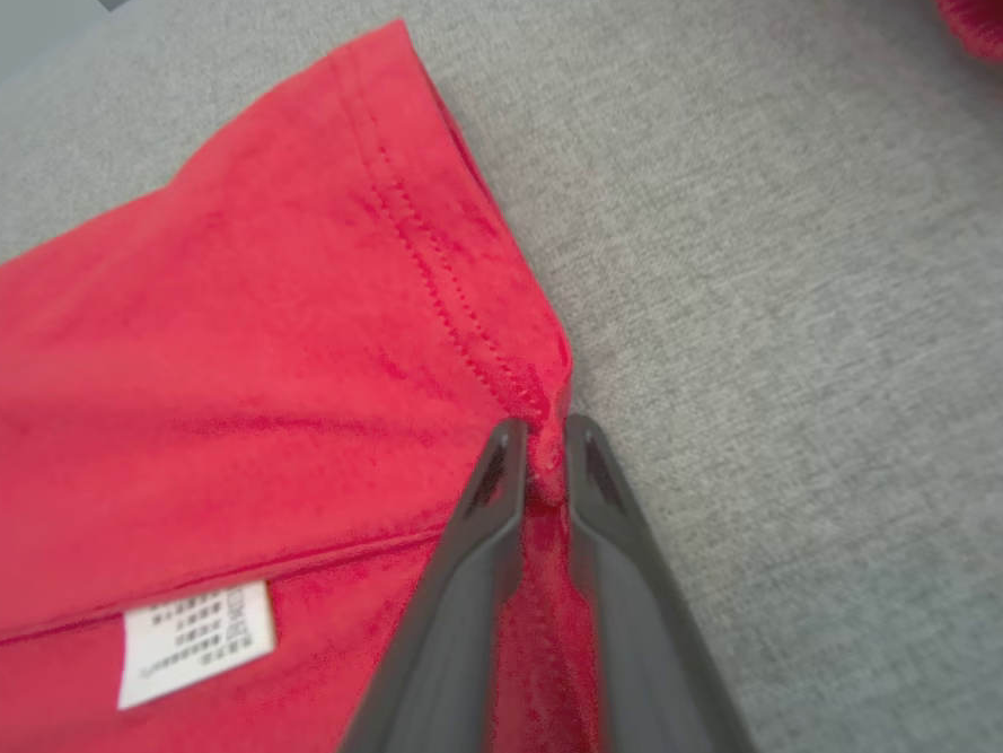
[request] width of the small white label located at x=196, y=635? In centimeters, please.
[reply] roughly 1.5 centimeters
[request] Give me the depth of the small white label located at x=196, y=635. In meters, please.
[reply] roughly 0.098 meters
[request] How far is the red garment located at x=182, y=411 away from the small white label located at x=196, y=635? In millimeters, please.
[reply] roughly 42 millimeters
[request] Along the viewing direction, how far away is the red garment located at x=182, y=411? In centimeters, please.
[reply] roughly 11.0 centimeters
